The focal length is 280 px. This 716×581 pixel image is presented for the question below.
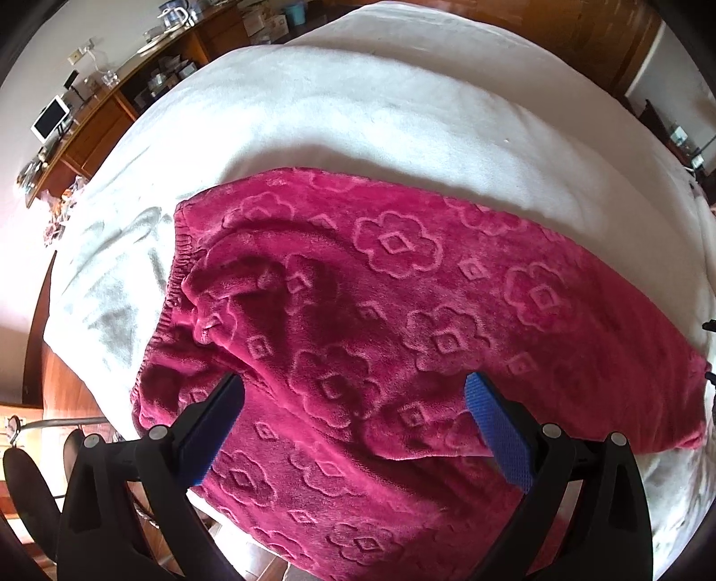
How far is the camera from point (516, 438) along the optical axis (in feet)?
0.23

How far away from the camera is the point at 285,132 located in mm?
317

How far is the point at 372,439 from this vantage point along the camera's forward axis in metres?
0.23

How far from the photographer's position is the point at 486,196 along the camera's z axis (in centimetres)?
26.7

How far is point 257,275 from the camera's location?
0.28m

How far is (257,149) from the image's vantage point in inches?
12.68

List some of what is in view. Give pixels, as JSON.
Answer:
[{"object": "boxes", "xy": [258, 22]}]

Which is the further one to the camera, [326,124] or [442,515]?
[326,124]

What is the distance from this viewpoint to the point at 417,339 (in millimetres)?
252

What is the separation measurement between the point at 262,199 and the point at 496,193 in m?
0.27

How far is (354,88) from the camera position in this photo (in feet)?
1.02

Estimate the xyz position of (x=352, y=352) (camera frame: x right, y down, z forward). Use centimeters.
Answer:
(-0.4, 5.2, 25.2)

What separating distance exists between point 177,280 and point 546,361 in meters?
0.43

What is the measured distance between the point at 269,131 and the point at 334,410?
35.9 cm

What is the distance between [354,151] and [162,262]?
0.32m

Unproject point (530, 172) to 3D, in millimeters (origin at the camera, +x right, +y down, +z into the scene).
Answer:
(214, -153, 264)
